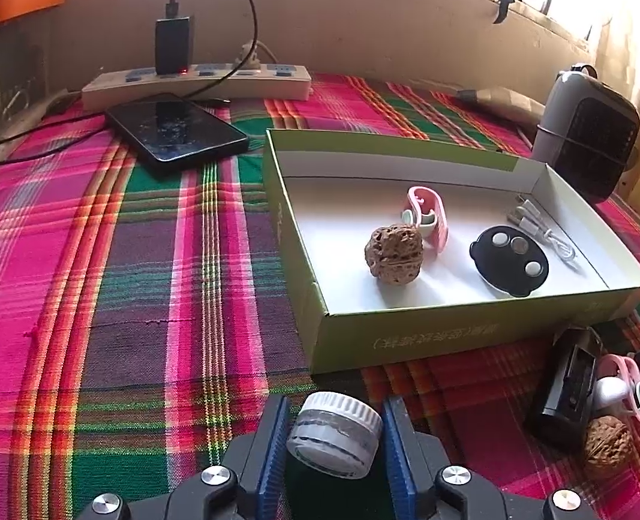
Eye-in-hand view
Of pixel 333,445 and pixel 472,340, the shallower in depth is pixel 333,445.
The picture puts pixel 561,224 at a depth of 26.6 centimeters.
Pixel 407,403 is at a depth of 13.2 centimeters.
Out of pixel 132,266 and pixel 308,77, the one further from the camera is pixel 308,77.
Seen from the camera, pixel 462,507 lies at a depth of 6.1 centimeters.
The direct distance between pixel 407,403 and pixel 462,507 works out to 7.1 centimeters.
